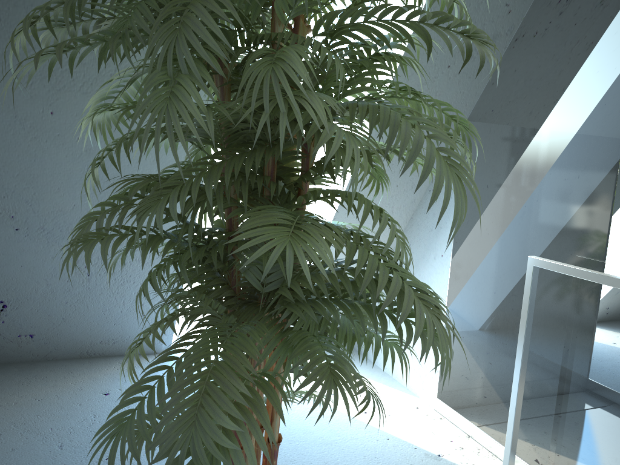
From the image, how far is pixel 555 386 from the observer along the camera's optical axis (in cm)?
192

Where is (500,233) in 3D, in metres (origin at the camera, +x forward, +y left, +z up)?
(2.18, -0.77, 0.00)

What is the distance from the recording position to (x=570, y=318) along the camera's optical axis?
1.87 m

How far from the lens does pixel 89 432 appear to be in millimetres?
2157

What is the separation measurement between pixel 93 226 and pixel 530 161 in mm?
1782

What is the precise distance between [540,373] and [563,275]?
0.38 m

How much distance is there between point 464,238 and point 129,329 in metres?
1.76

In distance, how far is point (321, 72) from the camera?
1113mm

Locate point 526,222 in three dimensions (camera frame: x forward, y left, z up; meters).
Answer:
(2.06, -0.83, 0.04)

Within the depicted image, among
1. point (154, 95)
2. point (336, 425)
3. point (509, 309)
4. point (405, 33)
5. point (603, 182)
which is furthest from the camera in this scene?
point (336, 425)

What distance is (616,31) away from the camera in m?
1.72

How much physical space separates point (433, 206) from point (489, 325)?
0.65 m

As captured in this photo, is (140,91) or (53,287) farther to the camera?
(53,287)

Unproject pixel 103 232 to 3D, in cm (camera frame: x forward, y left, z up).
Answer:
(109, 42, 0)

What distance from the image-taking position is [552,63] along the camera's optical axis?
1951 millimetres

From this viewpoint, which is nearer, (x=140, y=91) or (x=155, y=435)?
(x=155, y=435)

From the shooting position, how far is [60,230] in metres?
2.24

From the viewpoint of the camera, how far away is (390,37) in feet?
4.36

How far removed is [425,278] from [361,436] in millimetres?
826

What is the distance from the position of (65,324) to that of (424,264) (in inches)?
71.3

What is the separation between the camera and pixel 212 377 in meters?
0.86

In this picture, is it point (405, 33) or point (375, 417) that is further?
point (375, 417)

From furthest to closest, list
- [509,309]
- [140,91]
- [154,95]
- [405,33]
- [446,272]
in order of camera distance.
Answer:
[446,272] → [509,309] → [140,91] → [405,33] → [154,95]
